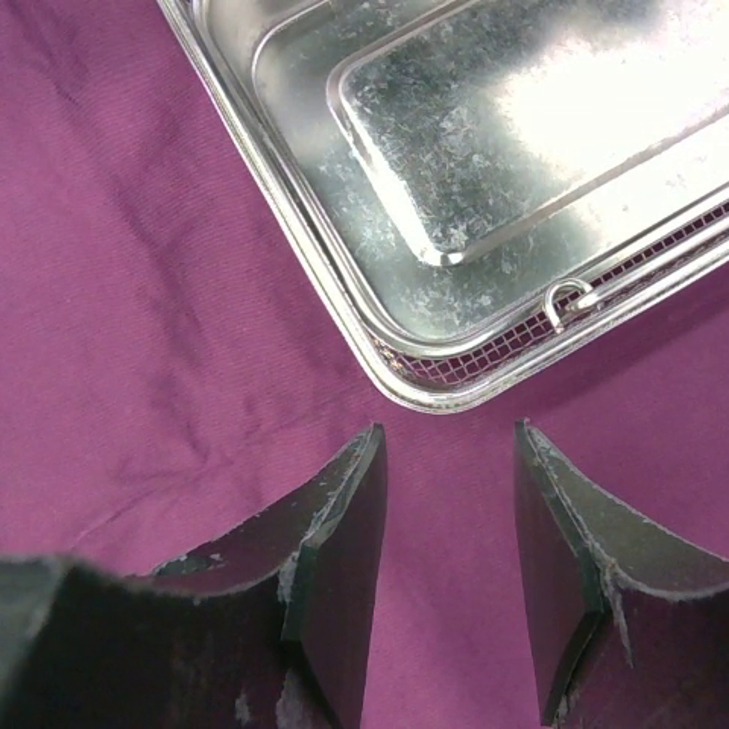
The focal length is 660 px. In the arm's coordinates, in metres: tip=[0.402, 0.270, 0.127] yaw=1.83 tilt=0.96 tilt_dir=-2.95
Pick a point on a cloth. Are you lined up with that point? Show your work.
Cloth: at (90, 380)
Spot straight below the gripper: (425, 427)
Gap right in the picture ≈ -0.131 m
Gap up in the picture ≈ 0.018 m
Picture right, in the arm's axes = (cos(yaw), sin(yaw)) = (cos(1.83), sin(1.83)) = (-0.256, 0.967)
Picture up, in the arm's axes = (-sin(yaw), cos(yaw)) = (-0.967, -0.256)
Move = gap right × picture right + gap up × picture up = -0.131 × (-0.256, 0.967) + 0.018 × (-0.967, -0.256) = (0.016, -0.131) m
Goal = tip + move = (0.402, 0.270) + (0.016, -0.131) = (0.418, 0.139) m
Distance to move = √(0.016² + (-0.131)²) = 0.132 m
Lined up (within 0.02 m)? 0.132 ≥ 0.02, so no
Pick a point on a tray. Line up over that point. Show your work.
Tray: at (523, 158)
Spot straight below the gripper: (425, 427)
Gap right in the picture ≈ 0.039 m
Gap up in the picture ≈ 0.108 m
Picture right, in the arm's axes = (cos(yaw), sin(yaw)) = (cos(1.83), sin(1.83)) = (-0.256, 0.967)
Picture up, in the arm's axes = (-sin(yaw), cos(yaw)) = (-0.967, -0.256)
Move = gap right × picture right + gap up × picture up = 0.039 × (-0.256, 0.967) + 0.108 × (-0.967, -0.256) = (-0.114, 0.010) m
Goal = tip + move = (0.402, 0.270) + (-0.114, 0.010) = (0.288, 0.280) m
Distance to move = √((-0.114)² + 0.010²) = 0.114 m
Lined up before the move (within 0.02 m)? 0.114 ≥ 0.02, so no
